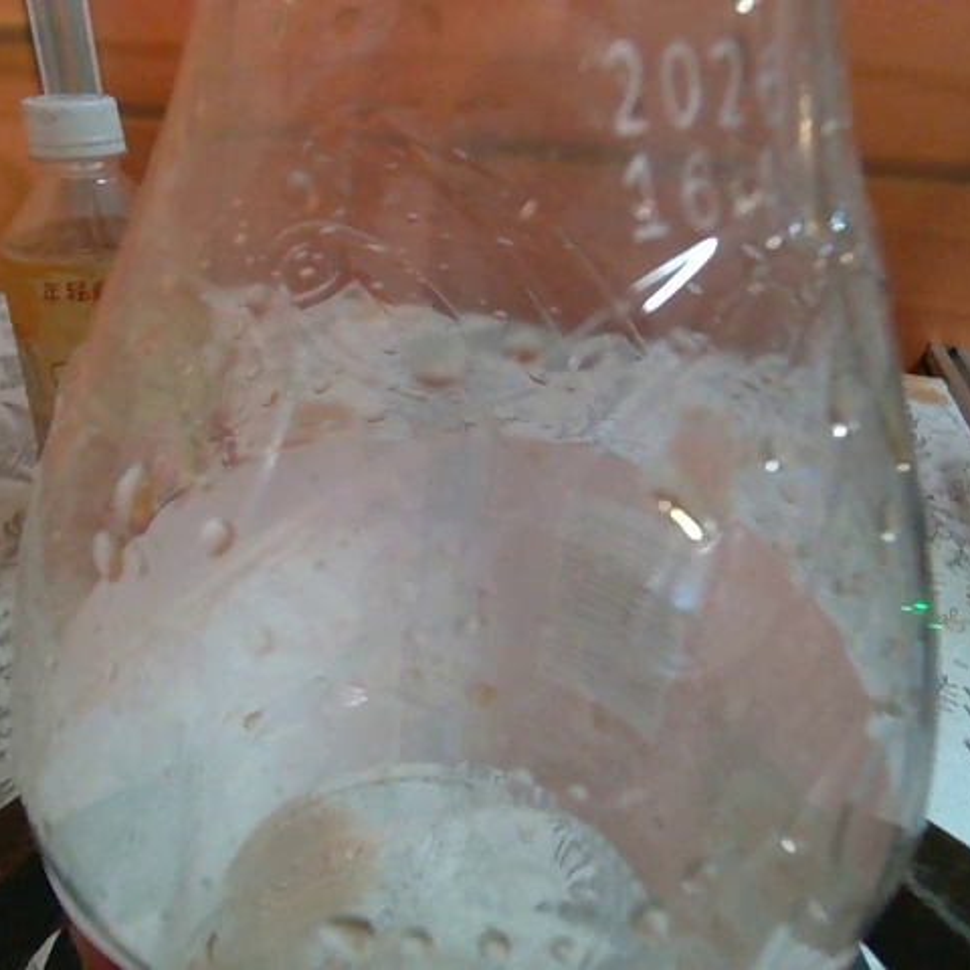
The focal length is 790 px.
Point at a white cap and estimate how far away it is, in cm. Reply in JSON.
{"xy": [71, 126], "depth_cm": 25.0}
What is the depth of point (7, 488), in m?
0.390
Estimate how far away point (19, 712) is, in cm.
26.8
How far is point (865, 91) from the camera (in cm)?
51.8
